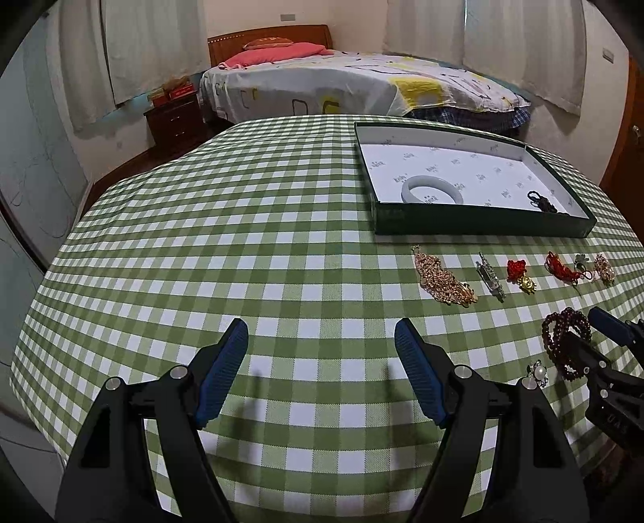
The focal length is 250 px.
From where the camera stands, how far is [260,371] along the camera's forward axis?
14.3cm

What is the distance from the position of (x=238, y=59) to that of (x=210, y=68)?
12.53 inches

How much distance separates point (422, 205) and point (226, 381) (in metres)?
0.181

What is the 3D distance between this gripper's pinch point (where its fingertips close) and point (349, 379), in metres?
0.041

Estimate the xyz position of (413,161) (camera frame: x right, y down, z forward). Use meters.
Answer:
(0.125, -0.133, 0.304)

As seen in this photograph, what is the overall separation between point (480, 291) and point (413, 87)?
593 mm

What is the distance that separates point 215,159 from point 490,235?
1.298 feet

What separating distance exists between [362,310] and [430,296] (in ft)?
0.173

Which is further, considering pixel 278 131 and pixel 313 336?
pixel 278 131

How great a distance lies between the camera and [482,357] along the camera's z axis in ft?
0.441

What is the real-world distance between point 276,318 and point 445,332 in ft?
0.389

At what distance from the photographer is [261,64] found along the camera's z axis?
1.408 meters

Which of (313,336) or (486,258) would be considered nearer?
(313,336)

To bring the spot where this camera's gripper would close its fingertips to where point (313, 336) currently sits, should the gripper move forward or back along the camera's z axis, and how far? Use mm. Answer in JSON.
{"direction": "forward", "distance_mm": 28}

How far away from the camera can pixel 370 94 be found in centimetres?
53.3

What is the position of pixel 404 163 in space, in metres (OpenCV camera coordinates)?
(0.109, -0.127, 0.300)

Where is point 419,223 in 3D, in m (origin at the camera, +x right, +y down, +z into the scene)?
(0.084, -0.032, 0.202)

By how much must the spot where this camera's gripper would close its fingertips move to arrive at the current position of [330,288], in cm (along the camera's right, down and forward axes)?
(0.6, -1.4, 5.2)

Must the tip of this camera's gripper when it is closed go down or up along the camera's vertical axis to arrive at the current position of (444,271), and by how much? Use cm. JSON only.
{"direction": "up", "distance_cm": 2.5}

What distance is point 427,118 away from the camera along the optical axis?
1.906 ft

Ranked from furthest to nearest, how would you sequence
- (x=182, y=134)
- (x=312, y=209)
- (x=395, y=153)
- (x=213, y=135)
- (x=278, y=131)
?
(x=213, y=135), (x=182, y=134), (x=278, y=131), (x=395, y=153), (x=312, y=209)

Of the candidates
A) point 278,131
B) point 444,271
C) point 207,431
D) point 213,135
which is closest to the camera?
point 207,431

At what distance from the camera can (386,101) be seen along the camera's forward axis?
1.662ft

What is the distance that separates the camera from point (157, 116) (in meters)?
1.391

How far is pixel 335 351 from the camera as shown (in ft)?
0.493

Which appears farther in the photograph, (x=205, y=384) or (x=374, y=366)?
(x=374, y=366)

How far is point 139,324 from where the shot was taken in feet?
0.539
